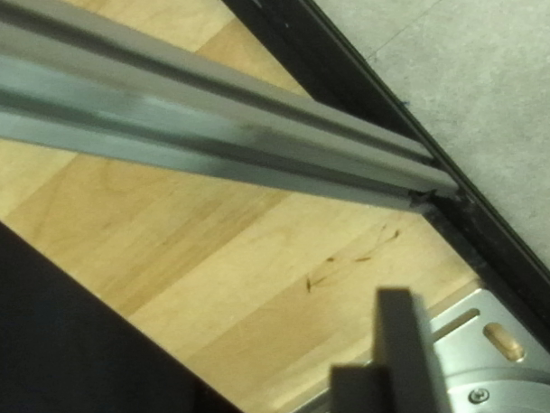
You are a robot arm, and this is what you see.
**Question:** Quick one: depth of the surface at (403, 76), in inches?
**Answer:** 14.8 inches

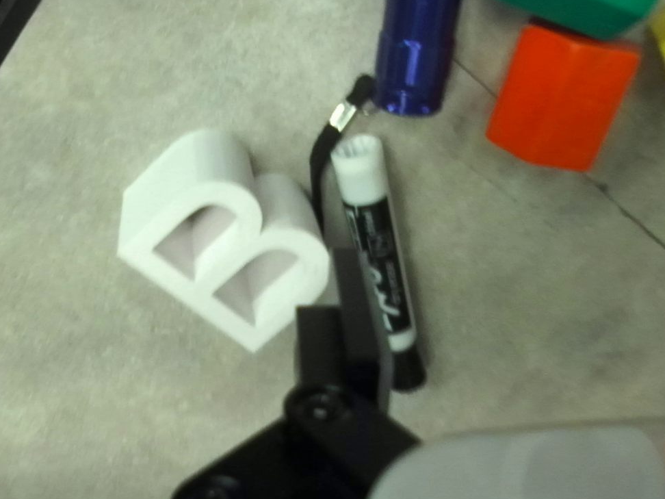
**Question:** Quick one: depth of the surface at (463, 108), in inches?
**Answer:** 10.8 inches

